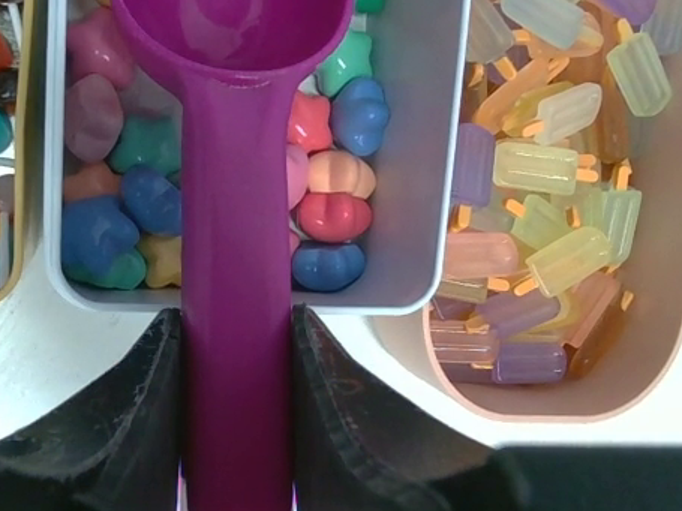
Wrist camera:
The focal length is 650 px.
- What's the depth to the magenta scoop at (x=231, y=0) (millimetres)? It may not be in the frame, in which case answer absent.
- roughly 137 millimeters
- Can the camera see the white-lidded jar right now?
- no
